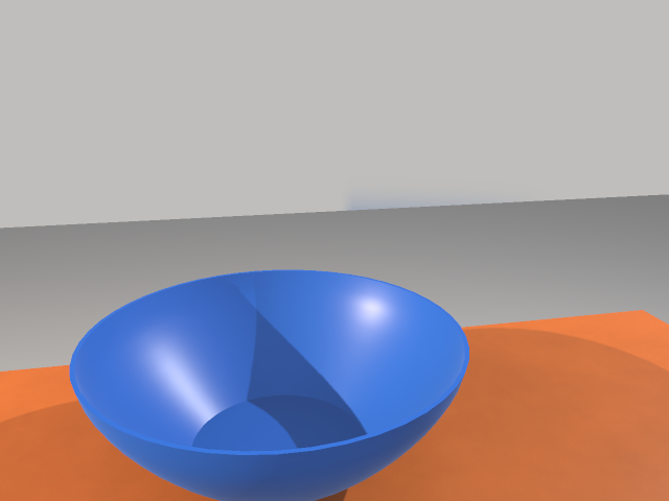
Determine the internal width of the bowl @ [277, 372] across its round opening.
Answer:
6.9 inches
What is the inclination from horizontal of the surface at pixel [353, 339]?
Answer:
52°
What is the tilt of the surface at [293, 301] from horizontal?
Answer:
61°
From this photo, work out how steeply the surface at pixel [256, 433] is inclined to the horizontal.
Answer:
0°
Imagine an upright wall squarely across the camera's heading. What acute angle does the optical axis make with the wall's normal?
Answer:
18°
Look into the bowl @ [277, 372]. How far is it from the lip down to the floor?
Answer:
2.4 inches
